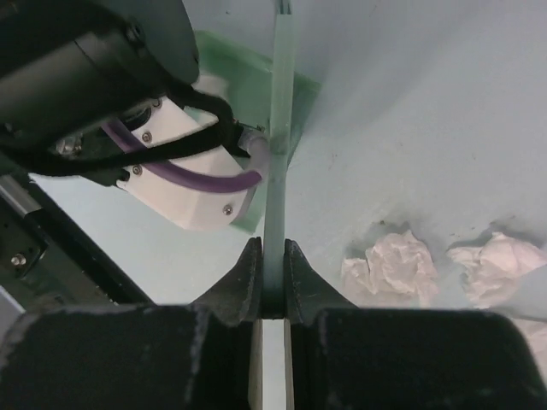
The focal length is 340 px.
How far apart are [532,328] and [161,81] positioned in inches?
13.30

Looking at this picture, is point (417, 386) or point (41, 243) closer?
point (417, 386)

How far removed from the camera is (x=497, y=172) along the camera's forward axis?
25.3cm

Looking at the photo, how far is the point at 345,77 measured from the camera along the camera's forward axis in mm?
261

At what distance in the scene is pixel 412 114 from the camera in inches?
10.13

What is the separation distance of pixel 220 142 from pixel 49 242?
374 mm

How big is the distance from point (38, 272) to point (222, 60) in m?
0.341

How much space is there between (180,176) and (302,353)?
3.83 inches

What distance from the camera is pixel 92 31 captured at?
0.090 m

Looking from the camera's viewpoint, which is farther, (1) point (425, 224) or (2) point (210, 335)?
(1) point (425, 224)

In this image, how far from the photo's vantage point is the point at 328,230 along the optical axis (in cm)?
30.0

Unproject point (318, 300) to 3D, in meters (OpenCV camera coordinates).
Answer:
(0.010, 0.023, 0.081)

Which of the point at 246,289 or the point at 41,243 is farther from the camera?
the point at 41,243

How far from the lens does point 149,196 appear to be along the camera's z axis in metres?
0.188

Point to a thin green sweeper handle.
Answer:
[278,154]

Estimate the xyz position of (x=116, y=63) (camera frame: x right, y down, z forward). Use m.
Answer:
(-0.046, -0.041, 0.094)

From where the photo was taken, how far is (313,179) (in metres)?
0.291

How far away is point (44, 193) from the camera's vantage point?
37.9 centimetres
